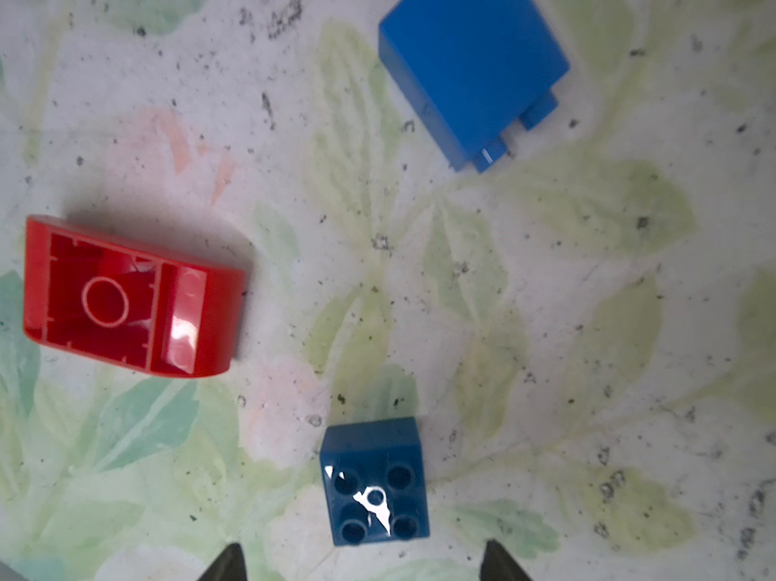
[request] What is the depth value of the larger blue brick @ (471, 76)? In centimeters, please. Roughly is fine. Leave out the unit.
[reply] 9
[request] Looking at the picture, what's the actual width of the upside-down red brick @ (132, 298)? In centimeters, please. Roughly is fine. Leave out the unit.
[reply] 4
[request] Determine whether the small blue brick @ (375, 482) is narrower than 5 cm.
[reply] Yes.
